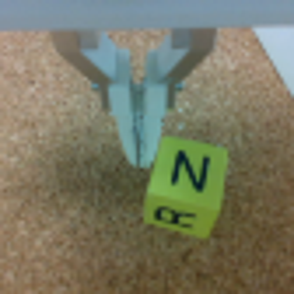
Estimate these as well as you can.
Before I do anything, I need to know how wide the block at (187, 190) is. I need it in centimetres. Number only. 3.4
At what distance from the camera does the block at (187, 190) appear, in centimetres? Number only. 16.9
